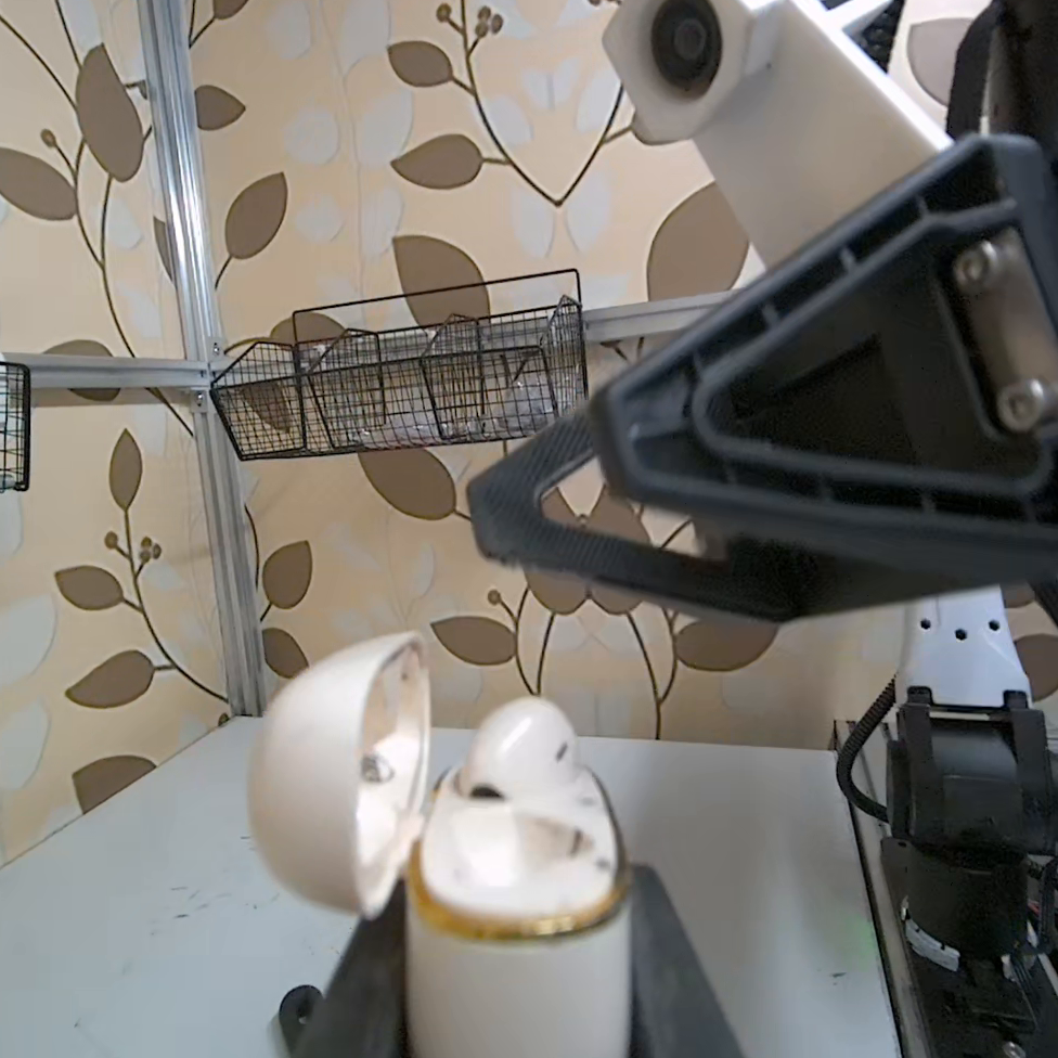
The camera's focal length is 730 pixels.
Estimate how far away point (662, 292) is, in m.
0.750
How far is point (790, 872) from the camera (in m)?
0.527
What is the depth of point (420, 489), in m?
0.875
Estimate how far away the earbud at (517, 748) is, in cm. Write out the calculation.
Physical size: about 1.3 cm
Edges: (465, 757), (575, 739)
Apparent size = sqrt((575 - 465)^2 + (757 - 739)^2) = 111 px
Depth = focal length * physical size / apparent size = 730 * 1.3 / 111 = 8.5 cm
